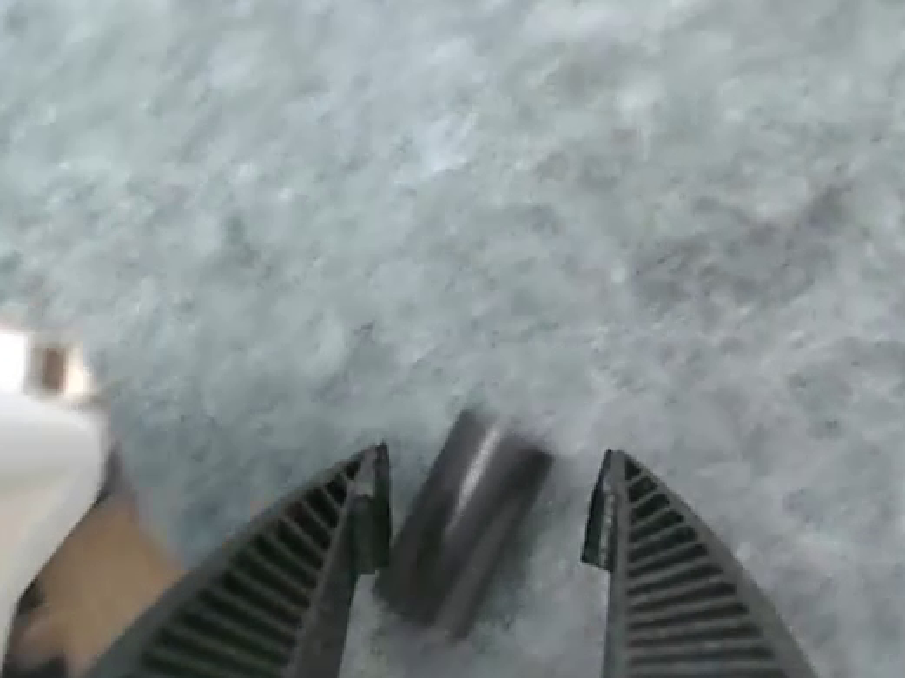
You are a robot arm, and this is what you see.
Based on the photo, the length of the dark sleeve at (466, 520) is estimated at 0.035 meters.
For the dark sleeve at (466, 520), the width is 0.017 meters.
